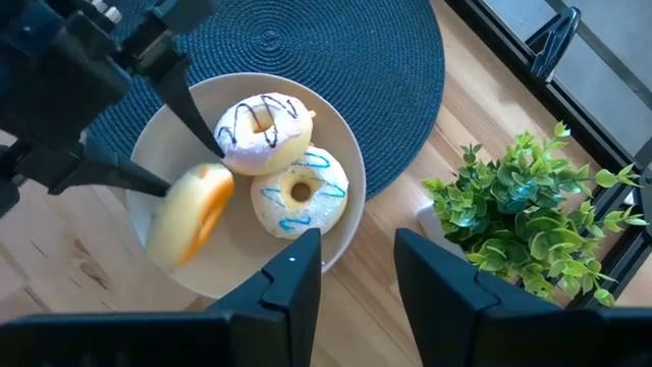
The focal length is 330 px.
Report the depth value at the surface at (75, 126).
15.9 cm
Please report the distance between the lens and the tilted donut @ (188, 213).
22.0 cm
What is the direct line distance between the tilted donut @ (188, 213) and the green potted plant @ (520, 213)?
21.6 cm
Camera distance of the green potted plant @ (520, 213)?
21.0 cm
how far is it the surface at (352, 86) to the white plate @ (341, 229)
15.6 cm
How far is the surface at (186, 326) from the surface at (556, 195)?
22.8 cm
Pick the nearer of the surface at (291, 61) and the surface at (556, 195).
the surface at (556, 195)
Estimate, in the real 3D scene, the distance from the surface at (291, 61) to the surface at (129, 102).
16.2 cm
